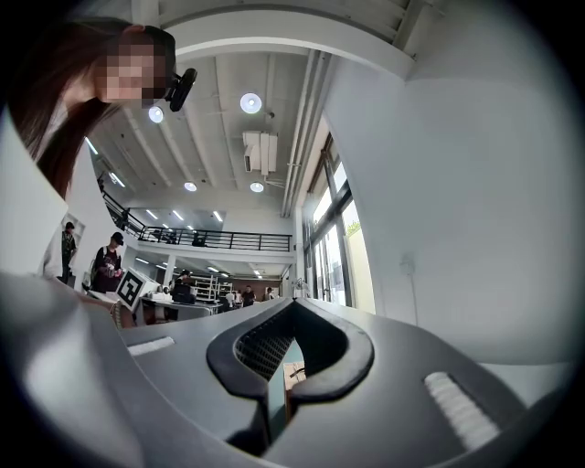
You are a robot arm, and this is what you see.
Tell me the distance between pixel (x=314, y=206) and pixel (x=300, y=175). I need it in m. 1.28
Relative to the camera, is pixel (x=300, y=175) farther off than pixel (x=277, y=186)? nope
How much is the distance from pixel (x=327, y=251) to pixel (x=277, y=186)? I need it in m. 3.96
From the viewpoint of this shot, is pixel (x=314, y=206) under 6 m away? yep
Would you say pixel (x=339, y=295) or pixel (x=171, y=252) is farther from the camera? pixel (x=171, y=252)
